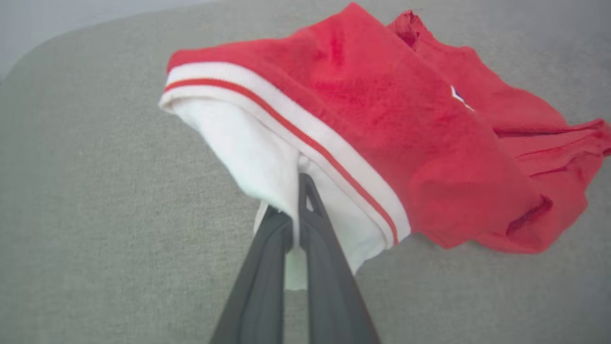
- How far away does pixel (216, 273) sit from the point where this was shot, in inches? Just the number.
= 6.7
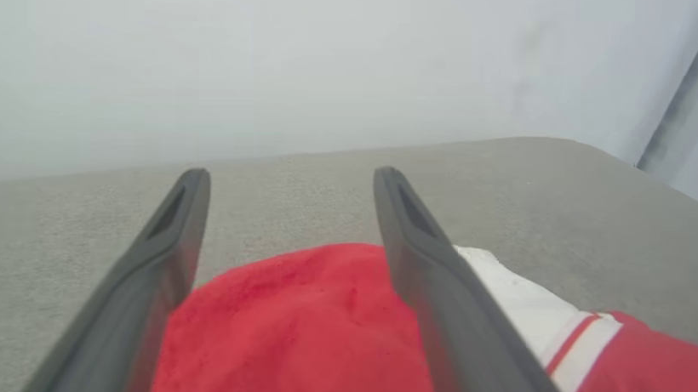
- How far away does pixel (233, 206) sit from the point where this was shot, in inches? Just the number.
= 14.5
